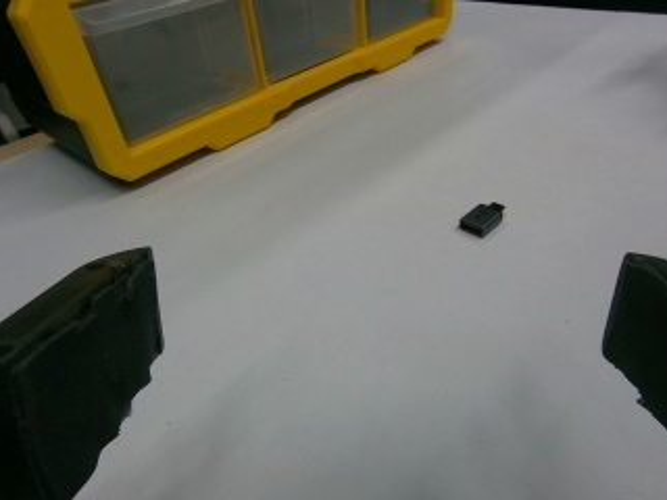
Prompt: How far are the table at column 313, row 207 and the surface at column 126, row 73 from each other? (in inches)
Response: About 5.4 in.

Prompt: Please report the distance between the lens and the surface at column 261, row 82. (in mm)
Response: Its depth is about 345 mm.

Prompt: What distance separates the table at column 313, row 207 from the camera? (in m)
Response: 0.261 m or so.

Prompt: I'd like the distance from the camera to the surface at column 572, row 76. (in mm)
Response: It's 378 mm away.

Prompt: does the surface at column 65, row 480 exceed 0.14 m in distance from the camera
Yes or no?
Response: no

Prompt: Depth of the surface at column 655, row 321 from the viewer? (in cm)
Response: Roughly 7.7 cm from the viewpoint.

